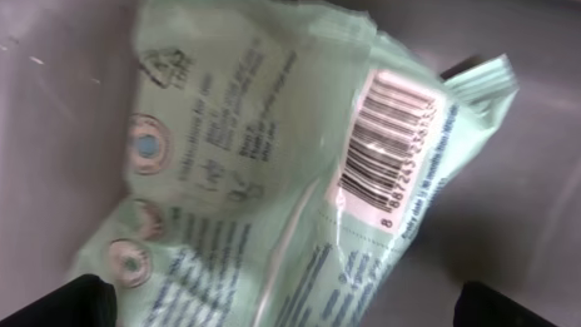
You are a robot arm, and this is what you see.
The spot at 537,271 appears at a camera distance of 105 mm.
Going straight from the spot at 569,268 to the spot at 527,39 covers 58 mm.
The actual distance between the spot at 262,80 and the spot at 556,198 is close to 78 mm.
In this image, the depth of the spot at 527,39 is roughly 98 mm.
The camera depth at the spot at 486,221 is 106 mm.
